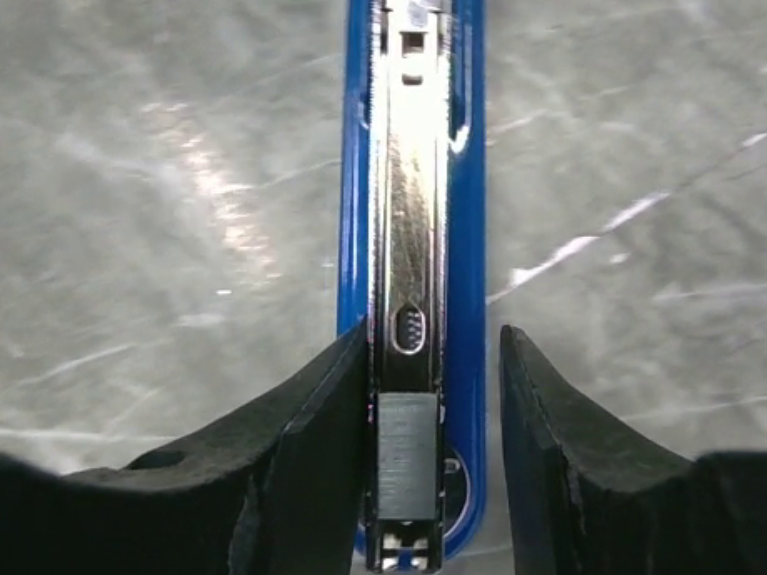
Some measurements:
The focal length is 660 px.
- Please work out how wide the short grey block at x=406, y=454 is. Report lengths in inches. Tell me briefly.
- The short grey block at x=406, y=454 is roughly 0.5in across.
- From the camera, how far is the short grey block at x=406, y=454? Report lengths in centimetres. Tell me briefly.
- In this image, the depth of the short grey block at x=406, y=454 is roughly 13.3cm.
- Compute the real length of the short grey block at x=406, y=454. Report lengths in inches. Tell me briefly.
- The longest measurement of the short grey block at x=406, y=454 is around 1.0in.
